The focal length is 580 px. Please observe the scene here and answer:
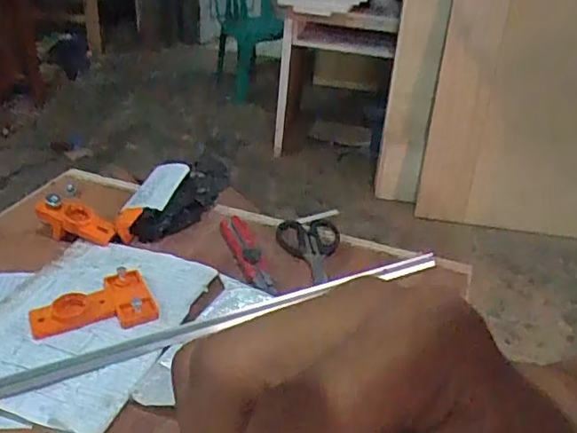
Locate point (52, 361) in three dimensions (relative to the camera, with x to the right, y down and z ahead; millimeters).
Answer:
(-215, 133, 527)

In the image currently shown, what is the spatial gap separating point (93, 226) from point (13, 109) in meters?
2.181

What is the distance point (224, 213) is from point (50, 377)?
320 millimetres

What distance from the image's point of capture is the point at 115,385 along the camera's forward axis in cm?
51.2

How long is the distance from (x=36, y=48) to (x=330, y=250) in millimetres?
2358

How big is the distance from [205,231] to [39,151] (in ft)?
7.058

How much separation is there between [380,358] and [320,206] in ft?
8.042

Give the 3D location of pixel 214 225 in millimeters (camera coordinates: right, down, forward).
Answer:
(-95, 12, 741)

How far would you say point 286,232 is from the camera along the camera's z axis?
726 millimetres

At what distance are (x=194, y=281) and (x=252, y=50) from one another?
2377 mm

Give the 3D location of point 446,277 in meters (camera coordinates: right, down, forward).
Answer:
(0.194, 0.074, 0.707)

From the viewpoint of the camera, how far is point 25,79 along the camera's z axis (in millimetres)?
2547

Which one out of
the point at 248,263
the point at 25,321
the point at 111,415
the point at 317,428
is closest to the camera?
the point at 317,428

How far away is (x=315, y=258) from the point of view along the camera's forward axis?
0.702m

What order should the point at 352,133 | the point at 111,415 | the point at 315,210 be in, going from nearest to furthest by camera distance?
the point at 111,415 < the point at 315,210 < the point at 352,133

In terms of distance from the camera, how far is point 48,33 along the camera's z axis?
8.446ft

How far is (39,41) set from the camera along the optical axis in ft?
8.308

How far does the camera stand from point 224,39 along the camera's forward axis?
9.290ft

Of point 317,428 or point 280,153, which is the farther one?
point 280,153

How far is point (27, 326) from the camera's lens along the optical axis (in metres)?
0.557

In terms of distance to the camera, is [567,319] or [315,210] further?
[315,210]

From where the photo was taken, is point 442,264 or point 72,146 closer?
point 442,264

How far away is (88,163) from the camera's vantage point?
2.668 meters
